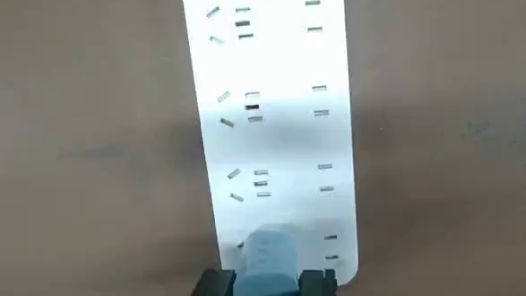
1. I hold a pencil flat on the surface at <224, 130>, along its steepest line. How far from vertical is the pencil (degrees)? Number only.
88
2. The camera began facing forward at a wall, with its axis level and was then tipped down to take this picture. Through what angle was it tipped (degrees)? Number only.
81
